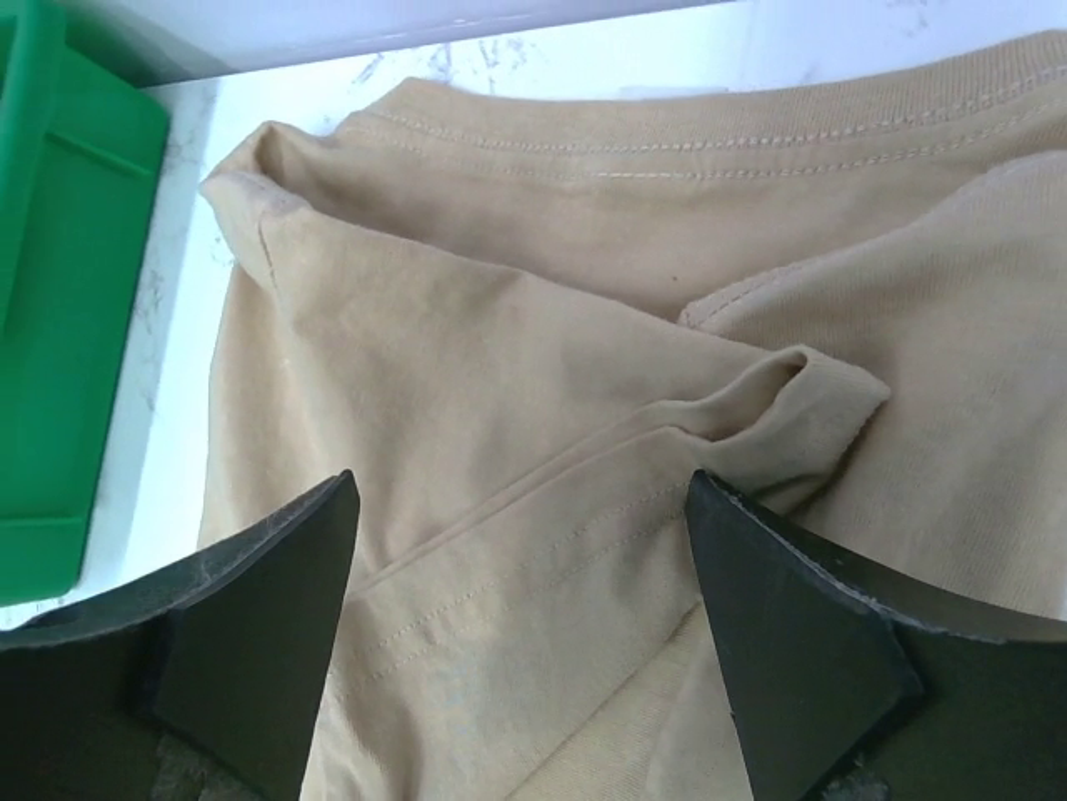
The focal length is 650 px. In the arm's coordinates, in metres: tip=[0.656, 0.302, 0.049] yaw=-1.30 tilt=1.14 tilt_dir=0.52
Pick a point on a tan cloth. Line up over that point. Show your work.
Tan cloth: at (472, 274)
Going straight down, the gripper lands at: (545, 496)
Gap right in the picture ~ -0.017 m
Gap up in the picture ~ 0.059 m
Picture right, in the arm's axes = (cos(yaw), sin(yaw)) = (cos(-1.30), sin(-1.30)) = (0.267, -0.964)
Picture up, in the arm's axes = (-sin(yaw), cos(yaw)) = (0.964, 0.267)
Move = gap right * picture right + gap up * picture up = -0.017 * (0.267, -0.964) + 0.059 * (0.964, 0.267) = (0.052, 0.032) m
Goal = tip + move = (0.656, 0.302) + (0.052, 0.032) = (0.708, 0.334) m
Distance to move = sqrt(0.052**2 + 0.032**2) = 0.061 m
Lined up to begin with (within 0.02 m)? 0.061 >= 0.02, so no
